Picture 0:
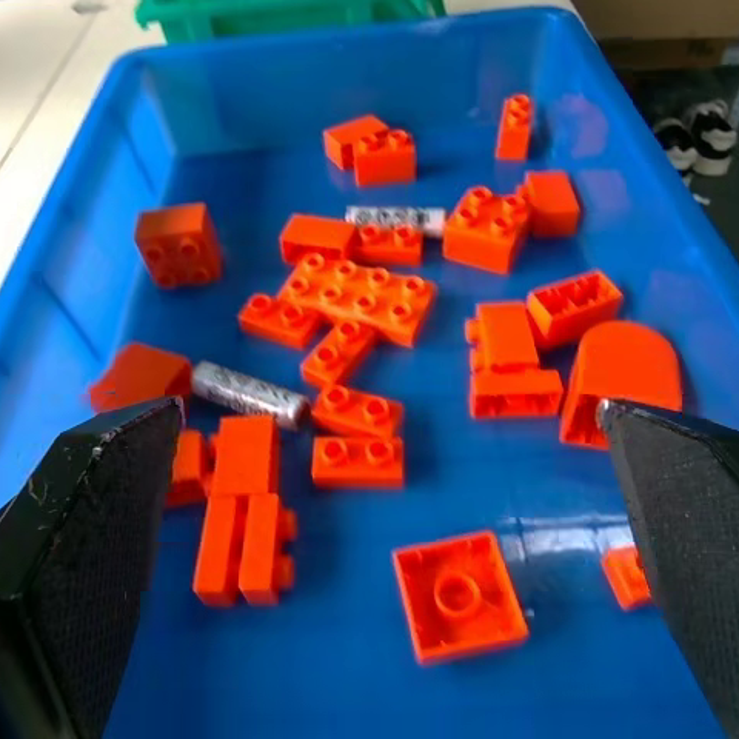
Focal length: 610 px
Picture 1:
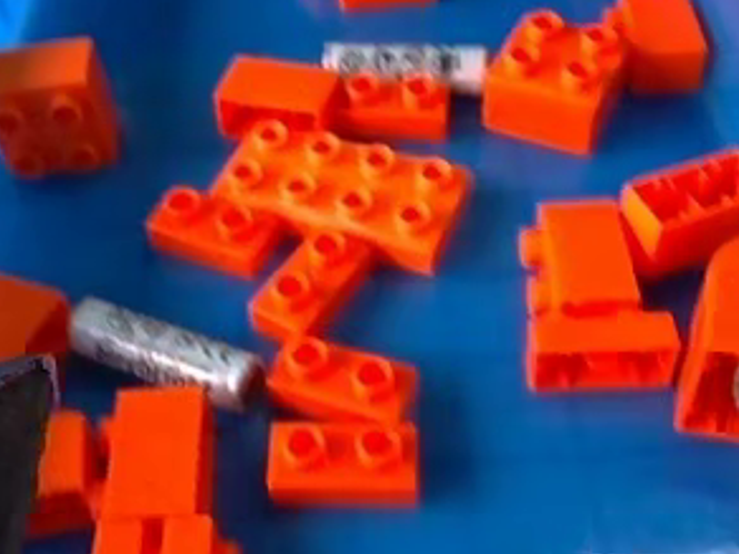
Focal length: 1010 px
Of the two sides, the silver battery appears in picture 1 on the left.
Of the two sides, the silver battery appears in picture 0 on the left.
